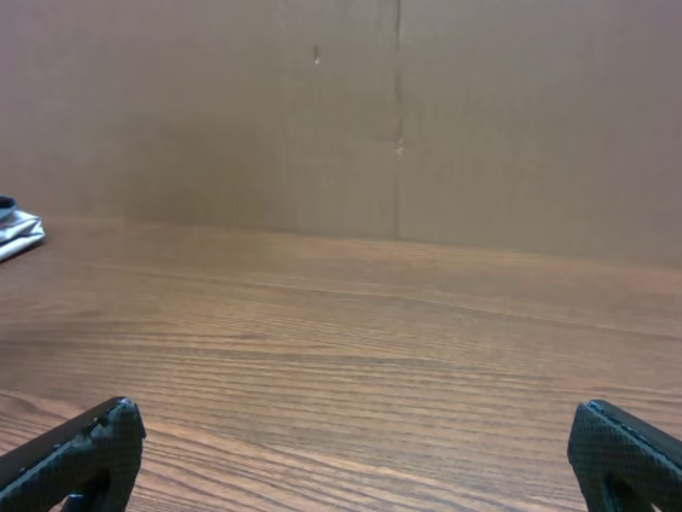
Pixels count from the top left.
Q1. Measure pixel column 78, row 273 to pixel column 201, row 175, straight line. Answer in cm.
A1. 20.9 centimeters.

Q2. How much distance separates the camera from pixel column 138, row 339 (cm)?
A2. 44.9 centimeters.

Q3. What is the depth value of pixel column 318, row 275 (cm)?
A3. 55.6 centimeters.

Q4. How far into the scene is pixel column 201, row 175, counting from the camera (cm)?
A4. 67.8 centimeters.

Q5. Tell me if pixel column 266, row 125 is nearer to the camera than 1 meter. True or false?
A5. True.

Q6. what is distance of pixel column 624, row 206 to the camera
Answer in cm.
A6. 53.7 centimeters.

